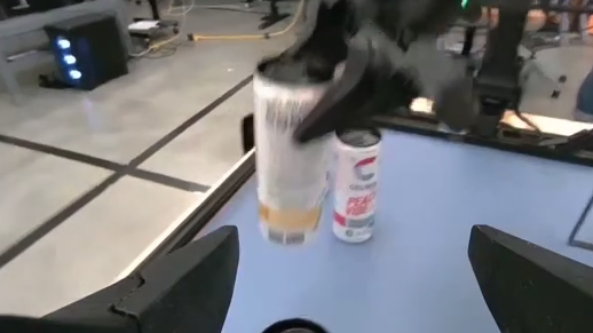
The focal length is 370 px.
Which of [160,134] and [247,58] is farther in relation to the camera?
[247,58]

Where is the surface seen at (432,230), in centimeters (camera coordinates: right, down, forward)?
(21.4, 10.1, 56.7)

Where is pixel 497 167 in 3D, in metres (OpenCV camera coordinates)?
(0.397, 0.002, 0.706)

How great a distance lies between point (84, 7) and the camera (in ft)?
9.259

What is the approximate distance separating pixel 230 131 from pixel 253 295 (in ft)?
6.591

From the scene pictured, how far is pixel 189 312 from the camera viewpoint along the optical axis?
76mm

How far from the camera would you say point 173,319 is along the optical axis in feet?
0.231

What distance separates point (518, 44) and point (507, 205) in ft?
0.870

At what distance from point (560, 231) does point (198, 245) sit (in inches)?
25.10

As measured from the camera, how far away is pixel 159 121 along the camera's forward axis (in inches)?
100.91

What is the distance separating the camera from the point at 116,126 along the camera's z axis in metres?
2.522

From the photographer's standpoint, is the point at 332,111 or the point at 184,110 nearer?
the point at 332,111

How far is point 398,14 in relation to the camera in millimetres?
228

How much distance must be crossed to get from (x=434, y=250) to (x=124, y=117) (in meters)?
2.565

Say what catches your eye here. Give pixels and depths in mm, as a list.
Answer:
- slim beverage can (290, 150): 266 mm

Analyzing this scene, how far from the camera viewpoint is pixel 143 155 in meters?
2.214

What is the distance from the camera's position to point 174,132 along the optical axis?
8.083 feet

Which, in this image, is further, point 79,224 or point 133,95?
point 133,95
